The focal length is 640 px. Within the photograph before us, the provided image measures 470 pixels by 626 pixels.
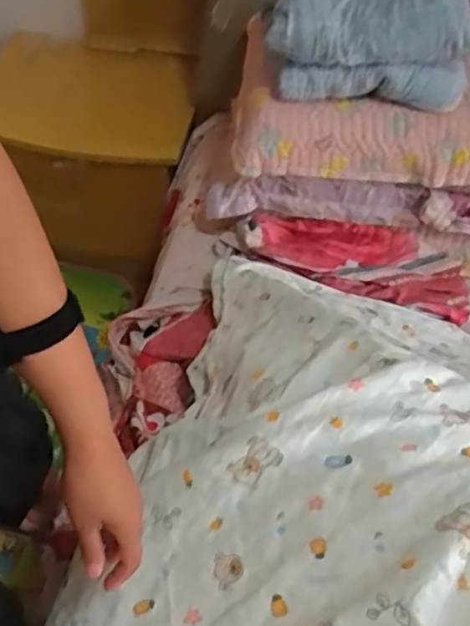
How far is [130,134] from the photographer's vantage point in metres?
1.84

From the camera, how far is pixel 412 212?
4.187 feet

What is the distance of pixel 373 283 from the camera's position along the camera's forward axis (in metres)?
1.22

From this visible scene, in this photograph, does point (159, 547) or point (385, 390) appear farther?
point (385, 390)

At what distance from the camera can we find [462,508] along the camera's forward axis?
2.213 feet

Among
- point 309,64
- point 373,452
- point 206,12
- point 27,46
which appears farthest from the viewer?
point 27,46

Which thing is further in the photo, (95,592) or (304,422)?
(304,422)

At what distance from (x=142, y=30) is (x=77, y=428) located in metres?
1.51

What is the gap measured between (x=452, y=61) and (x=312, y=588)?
33.72 inches

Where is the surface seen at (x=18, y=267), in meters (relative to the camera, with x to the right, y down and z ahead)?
(-0.151, -0.031, 0.433)

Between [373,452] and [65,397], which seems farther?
[373,452]

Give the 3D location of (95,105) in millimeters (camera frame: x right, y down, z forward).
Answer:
(-405, -589, 1855)

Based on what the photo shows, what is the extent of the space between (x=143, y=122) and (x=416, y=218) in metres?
0.87

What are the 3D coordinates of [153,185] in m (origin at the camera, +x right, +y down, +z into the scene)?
(-0.207, -0.309, 1.602)

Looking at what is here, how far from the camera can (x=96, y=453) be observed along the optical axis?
1.608 ft

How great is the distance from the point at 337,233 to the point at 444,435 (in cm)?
61.0

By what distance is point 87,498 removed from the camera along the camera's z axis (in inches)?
19.54

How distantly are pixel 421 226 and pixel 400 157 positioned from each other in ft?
0.51

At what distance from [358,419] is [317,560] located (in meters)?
0.17

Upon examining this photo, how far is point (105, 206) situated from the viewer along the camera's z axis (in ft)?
5.51

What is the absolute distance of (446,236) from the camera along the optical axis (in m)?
1.31

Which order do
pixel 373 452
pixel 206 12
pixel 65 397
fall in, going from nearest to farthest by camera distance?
pixel 65 397
pixel 373 452
pixel 206 12

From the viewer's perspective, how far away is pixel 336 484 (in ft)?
2.39
